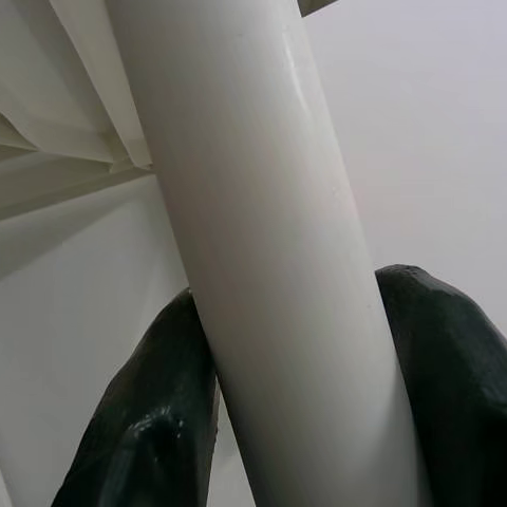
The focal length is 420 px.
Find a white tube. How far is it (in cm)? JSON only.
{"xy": [228, 97], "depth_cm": 6.2}
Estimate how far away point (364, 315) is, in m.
0.07
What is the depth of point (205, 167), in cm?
6.4
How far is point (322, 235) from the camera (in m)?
0.06
